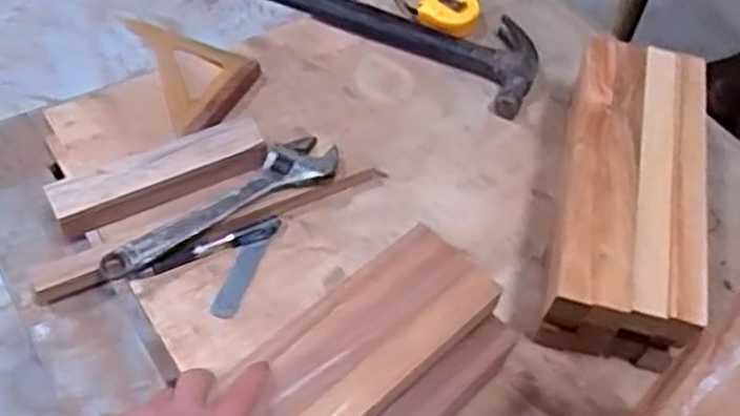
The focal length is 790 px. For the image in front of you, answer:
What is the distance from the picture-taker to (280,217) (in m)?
0.74

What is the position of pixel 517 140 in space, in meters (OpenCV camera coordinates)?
(0.158, -0.072, 0.842)

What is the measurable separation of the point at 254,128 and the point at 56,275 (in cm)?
22.7

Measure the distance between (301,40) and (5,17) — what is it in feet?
4.31

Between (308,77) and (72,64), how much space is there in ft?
4.03

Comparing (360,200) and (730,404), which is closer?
(730,404)

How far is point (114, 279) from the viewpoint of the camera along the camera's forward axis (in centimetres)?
67.4

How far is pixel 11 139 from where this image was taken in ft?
2.56

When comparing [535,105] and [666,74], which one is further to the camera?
[535,105]

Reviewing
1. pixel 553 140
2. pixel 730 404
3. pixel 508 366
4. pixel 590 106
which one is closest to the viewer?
pixel 730 404

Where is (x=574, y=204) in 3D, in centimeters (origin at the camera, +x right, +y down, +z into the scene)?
(17.5, -0.3, 67.6)

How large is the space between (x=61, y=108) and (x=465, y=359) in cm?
48.1

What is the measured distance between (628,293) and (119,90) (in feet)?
1.76

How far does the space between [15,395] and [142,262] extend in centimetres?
84.2

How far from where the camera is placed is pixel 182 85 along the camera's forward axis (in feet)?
2.73

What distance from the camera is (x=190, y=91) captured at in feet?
2.72

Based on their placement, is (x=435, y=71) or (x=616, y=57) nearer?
(x=616, y=57)

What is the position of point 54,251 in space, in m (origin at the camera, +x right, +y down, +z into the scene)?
(-0.287, 0.040, 0.717)

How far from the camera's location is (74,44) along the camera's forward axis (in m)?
1.92

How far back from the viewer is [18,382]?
1.37 m

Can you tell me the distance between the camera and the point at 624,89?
2.512 ft

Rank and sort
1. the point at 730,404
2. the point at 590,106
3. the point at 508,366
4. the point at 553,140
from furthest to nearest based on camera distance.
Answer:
1. the point at 553,140
2. the point at 590,106
3. the point at 508,366
4. the point at 730,404

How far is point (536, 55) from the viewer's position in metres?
0.88
